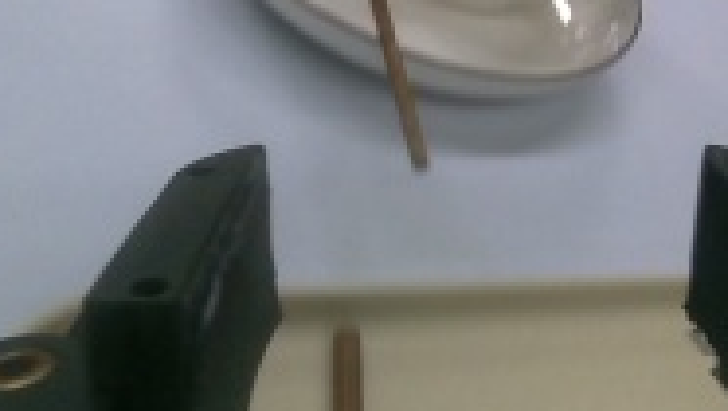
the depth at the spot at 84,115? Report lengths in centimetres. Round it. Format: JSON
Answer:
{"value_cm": 26}
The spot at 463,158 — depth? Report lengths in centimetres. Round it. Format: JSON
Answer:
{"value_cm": 29}
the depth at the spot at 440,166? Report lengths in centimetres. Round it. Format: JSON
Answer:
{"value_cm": 29}
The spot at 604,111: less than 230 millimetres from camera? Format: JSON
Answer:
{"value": false}
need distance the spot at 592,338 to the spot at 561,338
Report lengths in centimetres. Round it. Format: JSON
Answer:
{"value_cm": 1}
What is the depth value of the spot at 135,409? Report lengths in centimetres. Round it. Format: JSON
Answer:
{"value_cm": 8}
